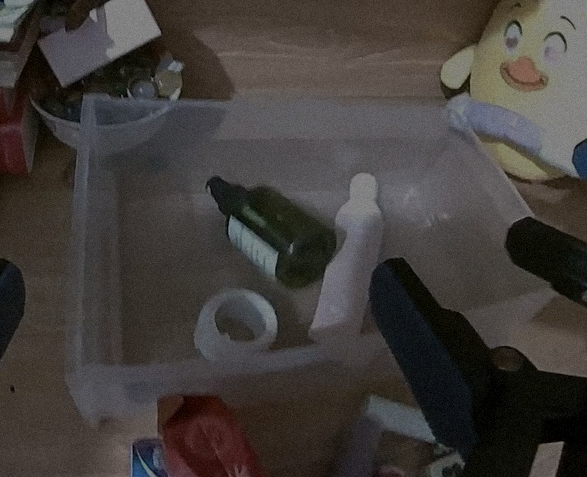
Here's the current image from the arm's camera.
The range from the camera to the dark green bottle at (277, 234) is 0.242 metres.
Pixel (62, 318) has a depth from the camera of 0.225 metres.
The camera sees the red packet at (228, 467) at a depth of 0.148 metres.
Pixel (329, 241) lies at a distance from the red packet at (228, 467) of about 0.137 metres.
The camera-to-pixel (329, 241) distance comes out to 0.252 metres.
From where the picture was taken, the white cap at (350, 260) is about 0.272 metres away.
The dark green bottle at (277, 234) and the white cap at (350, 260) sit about 0.055 metres from each other.
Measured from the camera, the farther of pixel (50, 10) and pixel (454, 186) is pixel (454, 186).
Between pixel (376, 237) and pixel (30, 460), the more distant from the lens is pixel (376, 237).
